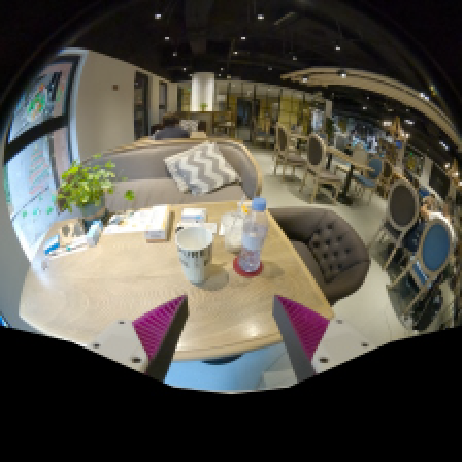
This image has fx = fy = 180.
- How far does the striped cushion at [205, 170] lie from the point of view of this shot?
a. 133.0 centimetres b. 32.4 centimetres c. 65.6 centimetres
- a
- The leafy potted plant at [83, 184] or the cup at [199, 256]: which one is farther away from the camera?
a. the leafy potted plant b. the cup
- a
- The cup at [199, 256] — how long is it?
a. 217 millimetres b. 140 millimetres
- b
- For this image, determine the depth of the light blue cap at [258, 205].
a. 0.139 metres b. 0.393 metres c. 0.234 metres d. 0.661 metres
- b
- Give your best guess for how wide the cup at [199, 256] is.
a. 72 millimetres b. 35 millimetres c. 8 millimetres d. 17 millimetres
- a
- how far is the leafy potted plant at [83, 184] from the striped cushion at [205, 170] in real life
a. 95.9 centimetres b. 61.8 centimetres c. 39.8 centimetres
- a
